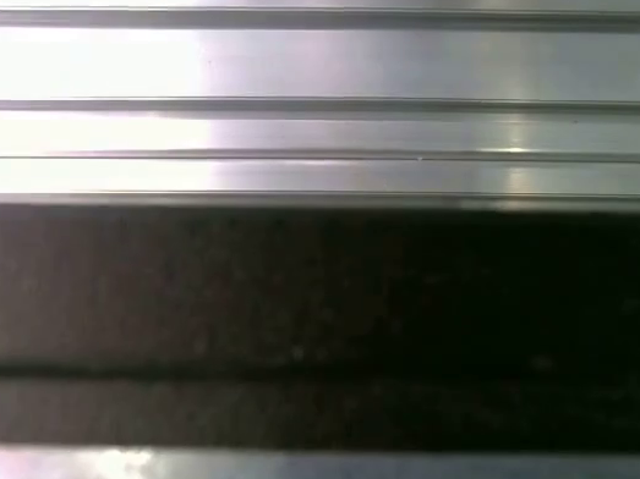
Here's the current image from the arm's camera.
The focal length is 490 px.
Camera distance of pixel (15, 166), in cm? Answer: Somewhere near 21.4 centimeters.
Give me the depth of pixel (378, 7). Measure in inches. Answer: Depth: 8.2 inches.
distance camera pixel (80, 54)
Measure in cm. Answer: That's 21.4 centimeters.
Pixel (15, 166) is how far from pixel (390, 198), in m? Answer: They're about 0.162 meters apart.
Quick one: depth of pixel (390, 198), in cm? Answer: 20.7 centimeters from the camera.
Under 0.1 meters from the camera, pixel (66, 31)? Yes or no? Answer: No.
